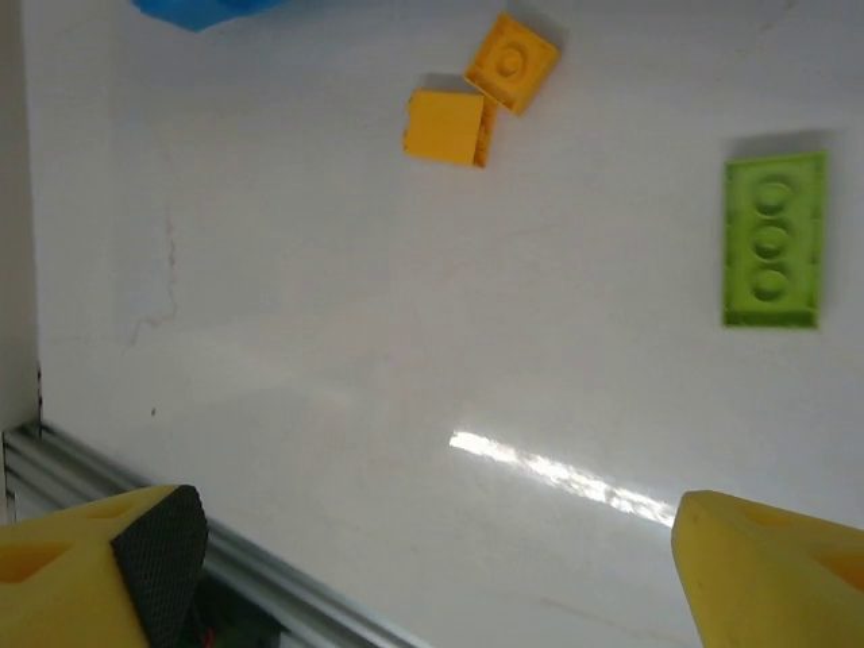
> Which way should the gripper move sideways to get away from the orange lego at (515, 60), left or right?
Left.
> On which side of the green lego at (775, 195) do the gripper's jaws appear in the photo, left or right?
Left.
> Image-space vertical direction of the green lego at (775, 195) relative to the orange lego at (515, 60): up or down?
Down.
